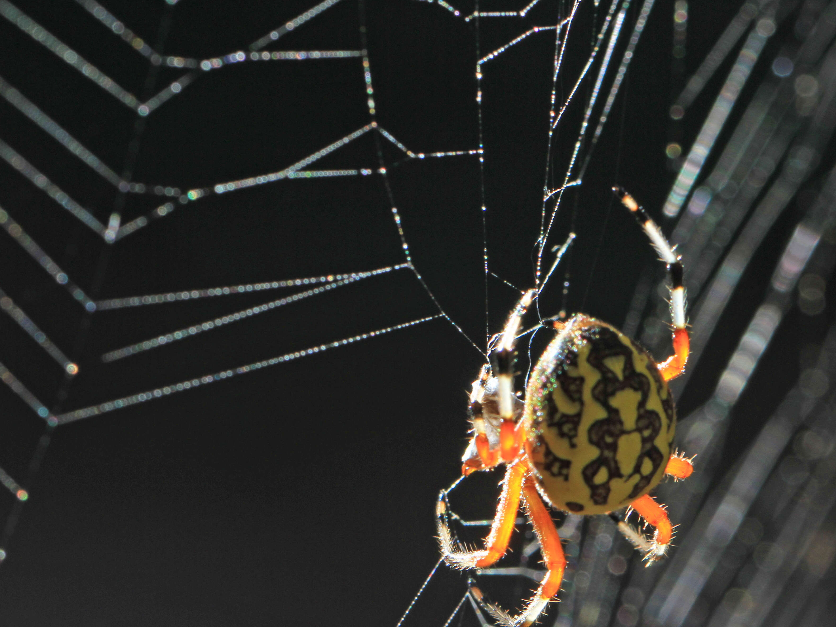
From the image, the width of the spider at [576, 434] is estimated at 17 millimeters.
